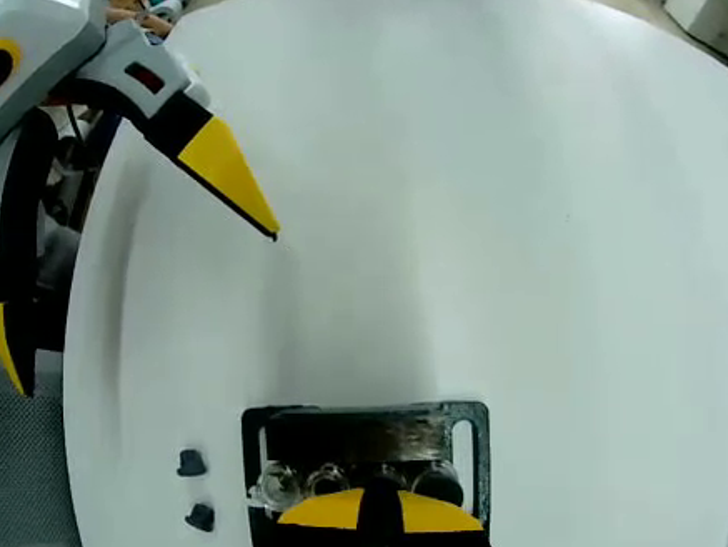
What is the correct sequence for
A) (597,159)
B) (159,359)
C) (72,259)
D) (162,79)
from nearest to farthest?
(162,79) → (159,359) → (597,159) → (72,259)

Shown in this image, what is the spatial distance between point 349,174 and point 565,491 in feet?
0.797

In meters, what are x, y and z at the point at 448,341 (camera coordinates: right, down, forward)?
(0.047, 0.037, 0.190)

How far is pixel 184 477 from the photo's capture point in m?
0.175

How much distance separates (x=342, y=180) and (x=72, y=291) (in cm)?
24.5

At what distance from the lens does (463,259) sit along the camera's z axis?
0.671 ft

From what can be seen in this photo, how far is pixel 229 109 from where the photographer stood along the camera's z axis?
0.267 m

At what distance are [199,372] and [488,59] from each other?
0.341 meters

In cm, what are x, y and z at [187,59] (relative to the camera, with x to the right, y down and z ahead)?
(-19.6, -24.9, 31.0)

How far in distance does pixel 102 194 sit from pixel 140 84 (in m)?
0.220

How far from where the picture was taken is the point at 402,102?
0.820 feet

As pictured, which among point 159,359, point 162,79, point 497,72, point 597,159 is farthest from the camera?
point 497,72

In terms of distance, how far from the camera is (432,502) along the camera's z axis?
0.284 ft

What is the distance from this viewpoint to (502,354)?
185 mm

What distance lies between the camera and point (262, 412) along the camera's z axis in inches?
7.12

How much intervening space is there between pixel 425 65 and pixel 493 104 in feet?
0.225

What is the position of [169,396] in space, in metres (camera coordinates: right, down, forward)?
(-0.127, 0.075, 0.193)

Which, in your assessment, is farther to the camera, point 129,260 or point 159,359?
point 129,260

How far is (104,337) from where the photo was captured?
21.1 cm

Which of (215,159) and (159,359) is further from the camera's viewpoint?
(159,359)

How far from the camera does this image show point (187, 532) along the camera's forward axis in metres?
0.162

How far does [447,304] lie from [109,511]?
0.288 m

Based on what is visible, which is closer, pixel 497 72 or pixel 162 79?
pixel 162 79
